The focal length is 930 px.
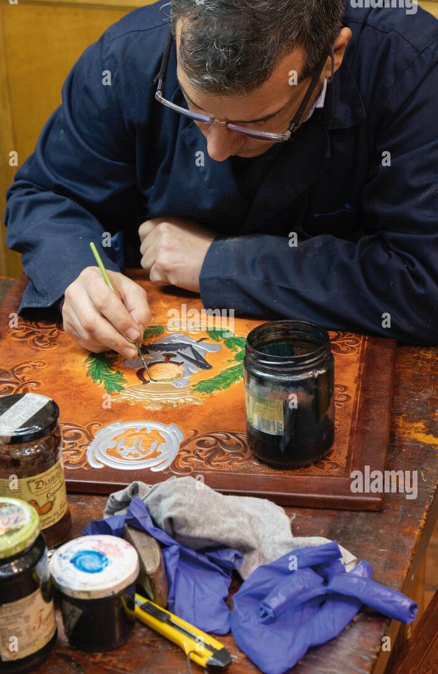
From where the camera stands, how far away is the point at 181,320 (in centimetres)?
168

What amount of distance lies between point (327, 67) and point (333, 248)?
323mm

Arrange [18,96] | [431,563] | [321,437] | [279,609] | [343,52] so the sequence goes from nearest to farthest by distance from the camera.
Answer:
[279,609]
[321,437]
[343,52]
[431,563]
[18,96]

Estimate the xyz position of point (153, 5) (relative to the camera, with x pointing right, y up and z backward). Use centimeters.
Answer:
(-13, 66, -187)

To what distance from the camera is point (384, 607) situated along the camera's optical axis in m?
1.03

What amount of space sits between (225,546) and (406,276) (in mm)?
677

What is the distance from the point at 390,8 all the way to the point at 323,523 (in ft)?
3.32

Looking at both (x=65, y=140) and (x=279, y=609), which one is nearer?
(x=279, y=609)

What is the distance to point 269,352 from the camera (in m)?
1.32

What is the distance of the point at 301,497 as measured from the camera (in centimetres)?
122

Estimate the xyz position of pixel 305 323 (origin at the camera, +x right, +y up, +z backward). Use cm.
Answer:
(12, 2, -129)

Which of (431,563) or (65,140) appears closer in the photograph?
(65,140)

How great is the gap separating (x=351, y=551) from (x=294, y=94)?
71 cm

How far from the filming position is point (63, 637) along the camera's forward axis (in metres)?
1.03

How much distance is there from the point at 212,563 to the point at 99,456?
279 mm

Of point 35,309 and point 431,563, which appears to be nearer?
point 35,309

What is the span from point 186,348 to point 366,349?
0.30 meters

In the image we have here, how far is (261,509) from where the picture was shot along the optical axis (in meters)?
1.17

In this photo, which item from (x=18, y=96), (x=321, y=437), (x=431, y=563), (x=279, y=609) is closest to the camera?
(x=279, y=609)

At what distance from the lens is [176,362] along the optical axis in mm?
1549

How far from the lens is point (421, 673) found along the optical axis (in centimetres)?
150

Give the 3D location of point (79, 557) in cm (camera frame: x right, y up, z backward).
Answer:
(-15, -24, -100)

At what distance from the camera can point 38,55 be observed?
300 centimetres
